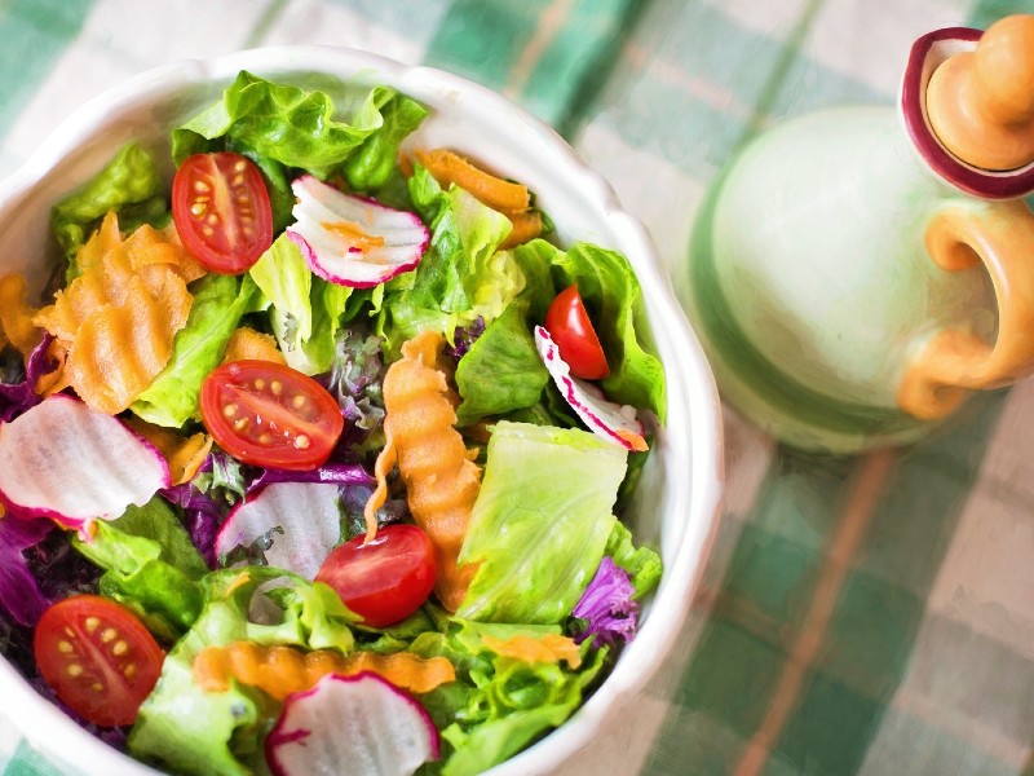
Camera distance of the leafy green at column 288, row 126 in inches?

approximately 14 in

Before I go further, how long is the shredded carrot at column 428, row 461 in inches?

approximately 2 in

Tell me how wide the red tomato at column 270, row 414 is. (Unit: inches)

approximately 1 in

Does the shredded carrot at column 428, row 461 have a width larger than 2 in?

no

